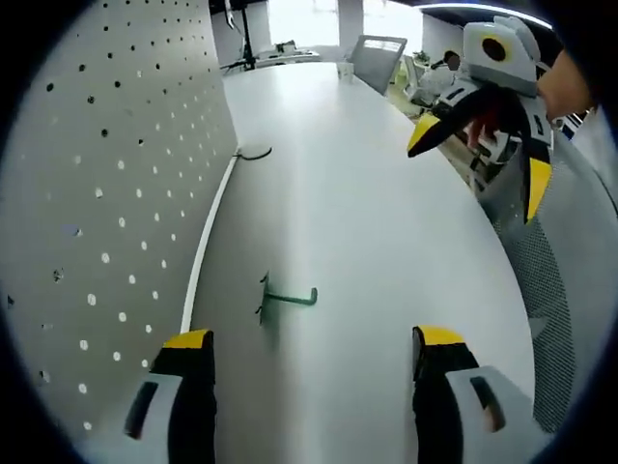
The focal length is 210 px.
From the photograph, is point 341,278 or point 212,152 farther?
point 212,152

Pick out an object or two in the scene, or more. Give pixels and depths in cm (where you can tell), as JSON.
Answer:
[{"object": "white table", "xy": [386, 242], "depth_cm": 19.1}, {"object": "grey mesh chair", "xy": [556, 290]}]

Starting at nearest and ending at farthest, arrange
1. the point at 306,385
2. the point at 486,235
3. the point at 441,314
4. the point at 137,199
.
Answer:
the point at 137,199 → the point at 306,385 → the point at 441,314 → the point at 486,235

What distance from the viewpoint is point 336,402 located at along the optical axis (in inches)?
4.38

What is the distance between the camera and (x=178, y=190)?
0.150m

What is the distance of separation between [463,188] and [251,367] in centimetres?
34.3

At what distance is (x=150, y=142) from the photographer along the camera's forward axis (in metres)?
0.104

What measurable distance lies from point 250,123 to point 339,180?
0.281m

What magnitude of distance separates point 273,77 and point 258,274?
1030 millimetres

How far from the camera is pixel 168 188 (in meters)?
0.135

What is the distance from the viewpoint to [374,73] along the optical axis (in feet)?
2.376

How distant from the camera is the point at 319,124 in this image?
0.356 m

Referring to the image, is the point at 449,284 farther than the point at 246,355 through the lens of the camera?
Yes

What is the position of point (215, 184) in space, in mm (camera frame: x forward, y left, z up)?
(228, 119, 65)

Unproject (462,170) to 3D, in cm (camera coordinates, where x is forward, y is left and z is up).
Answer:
(134.3, -129.2, 56.5)

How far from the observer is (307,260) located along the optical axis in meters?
0.184

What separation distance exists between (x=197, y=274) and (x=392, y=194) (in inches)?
9.17

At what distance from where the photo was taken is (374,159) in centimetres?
27.6
